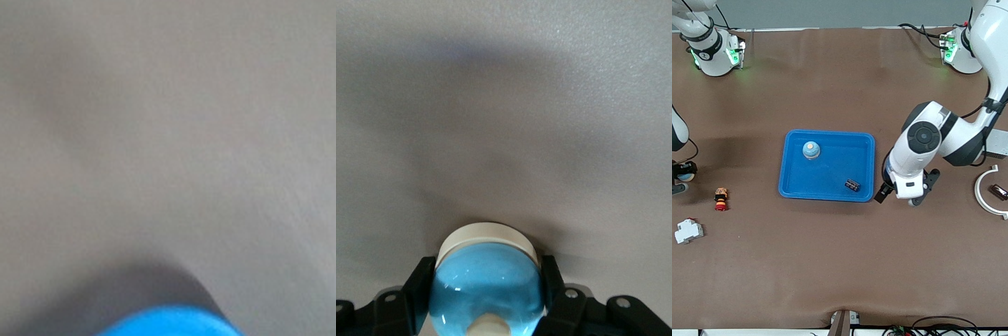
From this vantage point, how far off is the point at column 61, row 272?
approximately 27.5 cm
What is the depth value of the point at column 234, row 186?
approximately 27.4 cm
does the camera sit more than 10 cm from the point at column 217, row 86
Write 1 for yes and 0 for no.
1
depth of the point at column 303, row 86
approximately 26.7 cm
distance camera the point at column 114, row 53
approximately 25.6 cm
Could you estimate how far the point at column 267, row 327 is from the camera?
approximately 29.1 cm
Let me know the depth of the point at column 0, row 76.
approximately 25.3 cm
